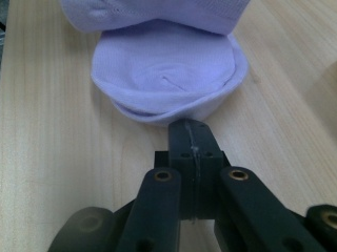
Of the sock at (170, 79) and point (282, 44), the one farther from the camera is point (282, 44).
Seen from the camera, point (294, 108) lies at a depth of 4.9 inches.
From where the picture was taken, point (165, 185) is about 2.5 inches away.
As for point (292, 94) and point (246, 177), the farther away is point (292, 94).
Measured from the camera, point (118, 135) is 4.8 inches away.
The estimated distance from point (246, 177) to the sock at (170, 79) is 2.4 inches.
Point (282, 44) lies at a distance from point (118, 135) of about 4.8 inches.
